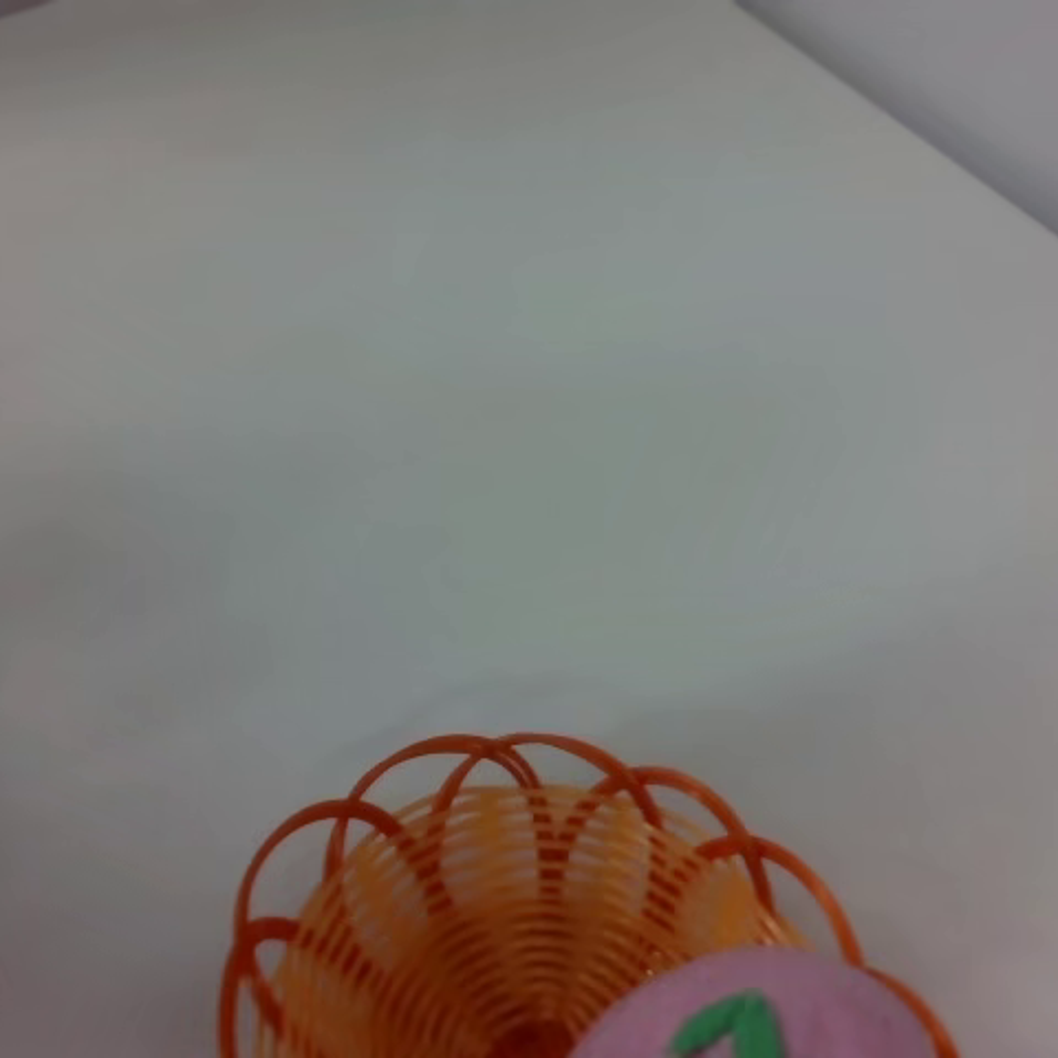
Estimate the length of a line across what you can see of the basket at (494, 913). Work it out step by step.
Actual size ≈ 12.9 cm
Opposite edges: (239, 895), (832, 895)
Size in pixels = 832 − 239 = 593 px
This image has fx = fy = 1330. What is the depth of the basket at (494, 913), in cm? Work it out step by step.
Distance = focal length × actual size ÷ size in pixels = 1330 × 12.9 ÷ 593 = 28.9 cm
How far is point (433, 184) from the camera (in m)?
0.48
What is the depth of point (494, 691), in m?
0.34
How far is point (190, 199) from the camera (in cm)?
48.6
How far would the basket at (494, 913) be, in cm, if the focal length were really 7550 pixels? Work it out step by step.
Distance = focal length × actual size ÷ size in pixels = 7550 × 12.9 ÷ 593 = 164.2 cm
